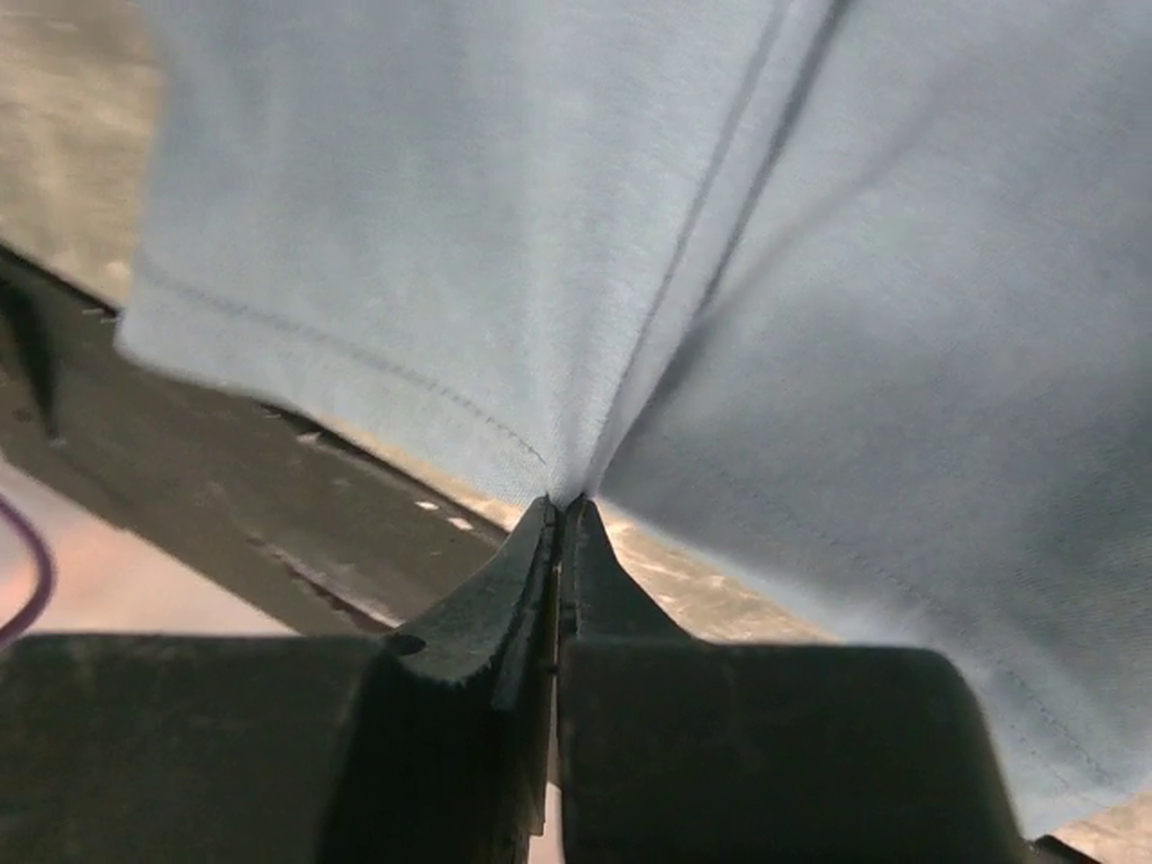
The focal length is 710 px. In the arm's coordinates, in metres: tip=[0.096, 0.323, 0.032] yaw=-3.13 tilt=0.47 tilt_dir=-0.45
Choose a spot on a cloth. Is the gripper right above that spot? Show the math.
Cloth: at (782, 278)
Where the gripper would land: (582, 491)
Gap right in the picture ≈ 0.034 m
Gap up in the picture ≈ 0.053 m
Picture right, in the arm's axes = (cos(yaw), sin(yaw)) = (cos(-3.13), sin(-3.13)) = (-1.000, -0.012)
Picture up, in the arm's axes = (-sin(yaw), cos(yaw)) = (0.012, -1.000)
Move = gap right * picture right + gap up * picture up = 0.034 * (-1.000, -0.012) + 0.053 * (0.012, -1.000) = (-0.033, -0.053) m
Target = tip + move = (0.096, 0.323) + (-0.033, -0.053) = (0.063, 0.270) m
Distance to move = sqrt((-0.033)^2 + (-0.053)^2) = 0.062 m
Lined up (within 0.02 m)? 0.062 >= 0.02, so no
